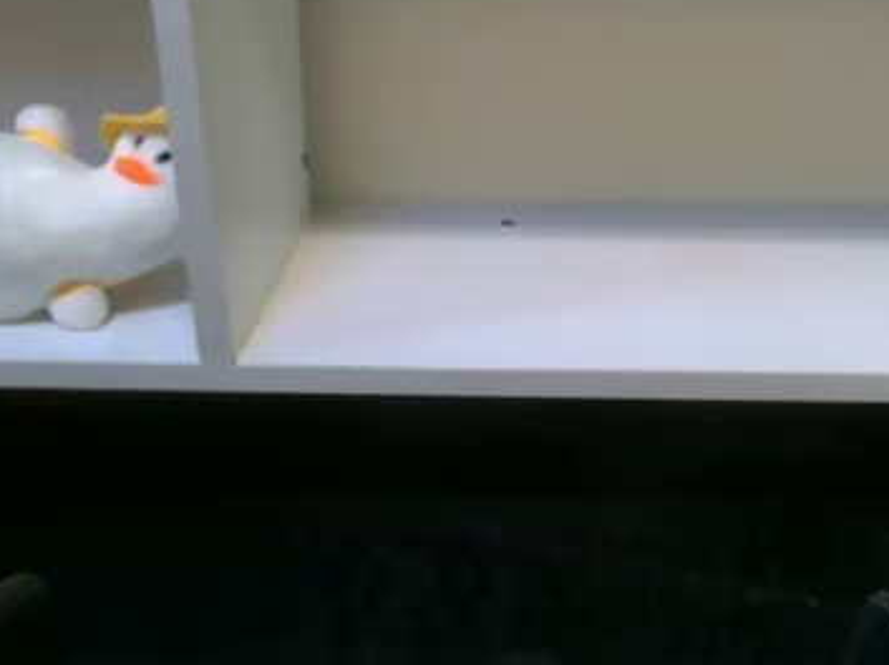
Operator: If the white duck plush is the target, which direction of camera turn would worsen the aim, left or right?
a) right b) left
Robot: a)
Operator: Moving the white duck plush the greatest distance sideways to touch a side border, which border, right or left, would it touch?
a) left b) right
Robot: b)
